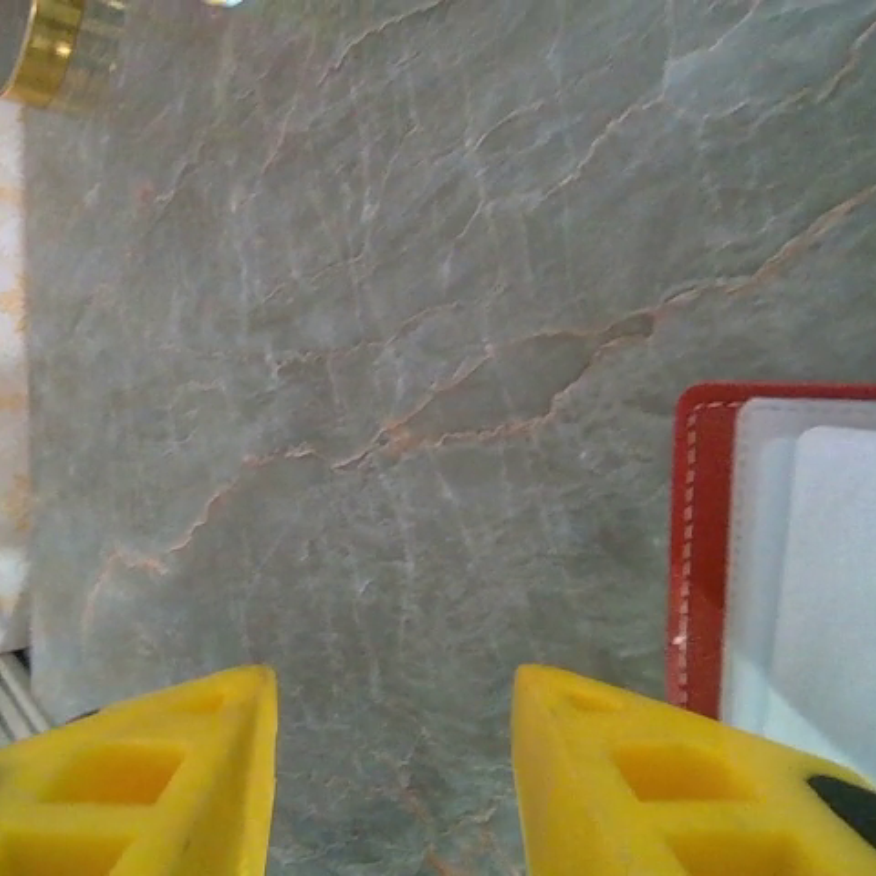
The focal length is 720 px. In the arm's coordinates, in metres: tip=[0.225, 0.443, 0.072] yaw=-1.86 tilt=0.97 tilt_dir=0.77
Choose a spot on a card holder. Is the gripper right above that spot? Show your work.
Card holder: pixel (696, 548)
Spot straight below the gripper: (632, 623)
Error right in the image ~ 0.016 m
Error up in the image ~ 0.016 m
Image right, in the arm's axes = (cos(yaw), sin(yaw)) = (cos(-1.86), sin(-1.86)) = (-0.285, -0.958)
Image up, in the arm's axes = (-sin(yaw), cos(yaw)) = (0.958, -0.285)
Move = error right * image right + error up * image up = 0.016 * (-0.285, -0.958) + 0.016 * (0.958, -0.285) = (0.011, -0.020) m
Target = tip + move = (0.225, 0.443) + (0.011, -0.020) = (0.236, 0.423) m
Length of the move = sqrt(0.011**2 + (-0.020)**2) = 0.023 m
Lined up (within 0.02 m)? 0.023 >= 0.02, so no
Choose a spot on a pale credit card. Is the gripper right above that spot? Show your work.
Pale credit card: pixel (844, 603)
Spot straight below the gripper: (632, 623)
Error right in the image ~ 0.037 m
Error up in the image ~ 0.013 m
Image right, in the arm's axes = (cos(yaw), sin(yaw)) = (cos(-1.86), sin(-1.86)) = (-0.285, -0.958)
Image up, in the arm's axes = (-sin(yaw), cos(yaw)) = (0.958, -0.285)
Move = error right * image right + error up * image up = 0.037 * (-0.285, -0.958) + 0.013 * (0.958, -0.285) = (0.002, -0.039) m
Target = tip + move = (0.225, 0.443) + (0.002, -0.039) = (0.227, 0.404) m
Length of the move = sqrt(0.002**2 + (-0.039)**2) = 0.039 m
Lined up (within 0.02 m)? 0.039 >= 0.02, so no
